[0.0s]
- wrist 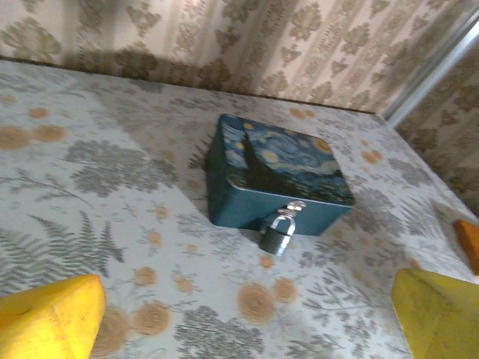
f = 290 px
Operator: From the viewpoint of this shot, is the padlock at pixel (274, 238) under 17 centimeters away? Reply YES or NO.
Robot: NO.
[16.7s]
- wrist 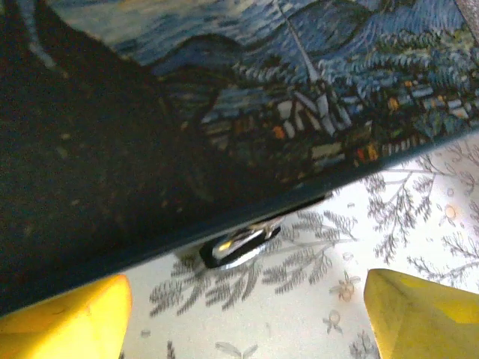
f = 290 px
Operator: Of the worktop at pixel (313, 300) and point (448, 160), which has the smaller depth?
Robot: The worktop at pixel (313, 300).
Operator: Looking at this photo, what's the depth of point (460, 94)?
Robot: 8.5 centimeters.
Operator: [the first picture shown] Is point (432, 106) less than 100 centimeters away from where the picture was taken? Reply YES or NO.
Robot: YES.
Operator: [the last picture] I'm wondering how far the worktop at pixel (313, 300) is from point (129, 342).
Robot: 8.2 centimeters.
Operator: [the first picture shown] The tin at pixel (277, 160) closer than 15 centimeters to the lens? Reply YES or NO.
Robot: NO.
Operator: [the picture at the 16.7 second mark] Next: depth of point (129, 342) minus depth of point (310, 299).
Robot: -2.9 centimeters.
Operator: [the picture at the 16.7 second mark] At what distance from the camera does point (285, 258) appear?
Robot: 13.8 centimeters.
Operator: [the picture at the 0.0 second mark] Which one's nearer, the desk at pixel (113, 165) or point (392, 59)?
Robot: The desk at pixel (113, 165).
